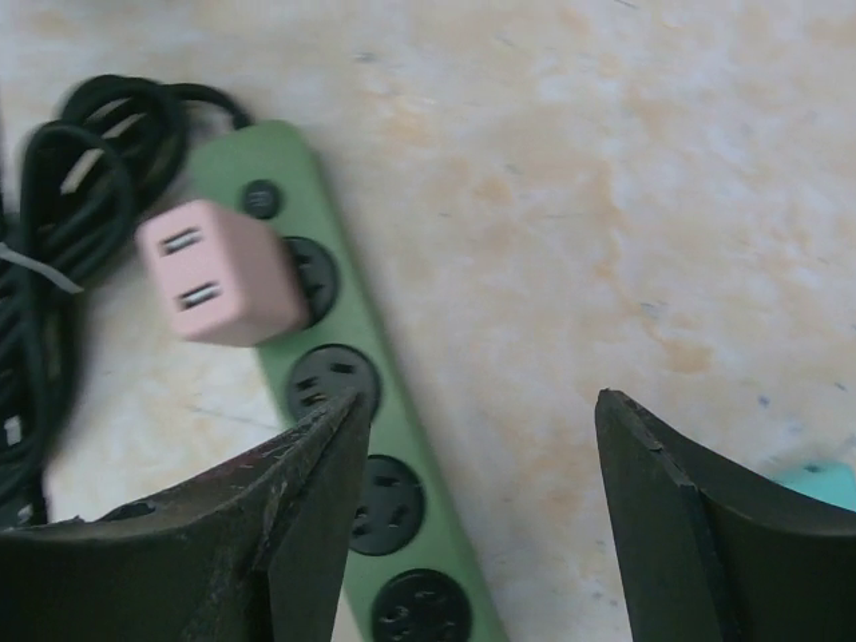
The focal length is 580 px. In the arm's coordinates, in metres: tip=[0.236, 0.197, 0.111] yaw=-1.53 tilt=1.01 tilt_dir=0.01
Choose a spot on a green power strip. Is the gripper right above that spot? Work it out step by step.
Green power strip: pixel (420, 605)
Going straight down, the gripper lands at: (479, 405)
Offset right in the image ≈ -0.021 m
Offset up in the image ≈ -0.071 m
Image right, in the arm's axes = (cos(yaw), sin(yaw)) = (cos(-1.53), sin(-1.53)) = (0.041, -0.999)
Image up, in the arm's axes = (-sin(yaw), cos(yaw)) = (0.999, 0.041)
Move = offset right × image right + offset up × image up = -0.021 × (0.041, -0.999) + (-0.071) × (0.999, 0.041) = (-0.072, 0.018) m
Goal = tip + move = (0.236, 0.197) + (-0.072, 0.018) = (0.164, 0.215) m
Distance to move = √((-0.072)² + 0.018²) = 0.074 m
Lined up (within 0.02 m)? 0.074 ≥ 0.02, so no
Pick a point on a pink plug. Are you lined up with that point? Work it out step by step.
Pink plug: pixel (216, 254)
Going straight down, the gripper lands at: (479, 405)
Offset right in the image ≈ -0.080 m
Offset up in the image ≈ 0.044 m
Image right, in the arm's axes = (cos(yaw), sin(yaw)) = (cos(-1.53), sin(-1.53)) = (0.041, -0.999)
Image up, in the arm's axes = (-sin(yaw), cos(yaw)) = (0.999, 0.041)
Move = offset right × image right + offset up × image up = -0.080 × (0.041, -0.999) + 0.044 × (0.999, 0.041) = (0.041, 0.082) m
Goal = tip + move = (0.236, 0.197) + (0.041, 0.082) = (0.277, 0.279) m
Distance to move = √(0.041² + 0.082²) = 0.092 m
Lined up (within 0.02 m)? 0.092 ≥ 0.02, so no
